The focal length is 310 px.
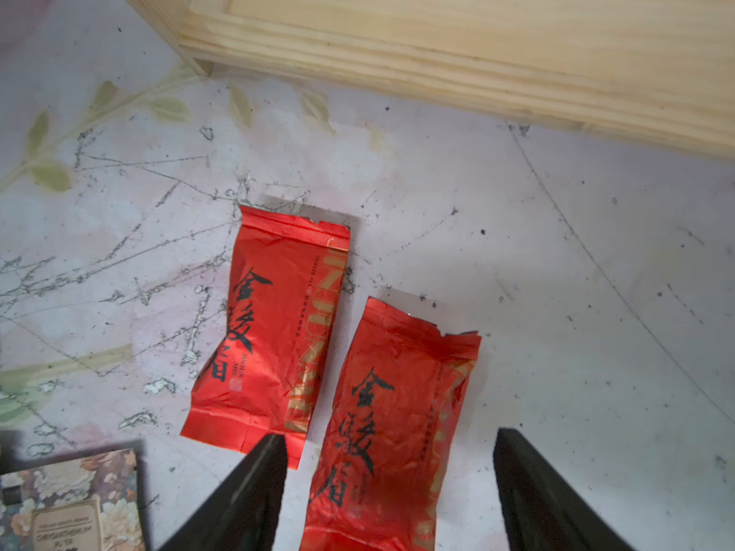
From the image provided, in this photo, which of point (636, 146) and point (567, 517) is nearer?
point (567, 517)

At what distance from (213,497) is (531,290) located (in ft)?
0.45

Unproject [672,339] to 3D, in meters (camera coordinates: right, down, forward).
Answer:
(0.137, 0.027, 0.132)

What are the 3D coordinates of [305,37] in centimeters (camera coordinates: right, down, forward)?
(-2.9, -10.5, 14.8)

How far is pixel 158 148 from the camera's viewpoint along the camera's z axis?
183 millimetres

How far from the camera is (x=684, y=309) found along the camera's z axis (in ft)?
0.43

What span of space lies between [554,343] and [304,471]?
5.18 inches

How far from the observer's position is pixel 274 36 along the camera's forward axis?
5.93 inches

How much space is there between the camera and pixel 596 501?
0.13 m

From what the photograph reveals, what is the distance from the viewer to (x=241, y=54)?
15.3cm

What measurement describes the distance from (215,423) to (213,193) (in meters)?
0.11

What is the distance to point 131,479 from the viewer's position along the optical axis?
164 mm

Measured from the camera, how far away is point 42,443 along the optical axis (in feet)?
0.58

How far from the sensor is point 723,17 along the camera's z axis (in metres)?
0.12

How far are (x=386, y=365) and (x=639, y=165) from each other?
14.8 centimetres

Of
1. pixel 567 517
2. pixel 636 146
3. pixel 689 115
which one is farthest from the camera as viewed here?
pixel 636 146

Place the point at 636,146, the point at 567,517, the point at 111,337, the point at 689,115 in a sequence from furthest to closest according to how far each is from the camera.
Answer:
the point at 111,337, the point at 636,146, the point at 689,115, the point at 567,517

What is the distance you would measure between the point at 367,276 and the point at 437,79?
90 mm

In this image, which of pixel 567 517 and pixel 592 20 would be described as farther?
pixel 592 20

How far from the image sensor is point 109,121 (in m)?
0.19

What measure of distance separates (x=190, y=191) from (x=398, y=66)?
125mm

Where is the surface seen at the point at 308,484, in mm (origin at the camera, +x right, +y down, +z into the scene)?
(-28, 94, 153)
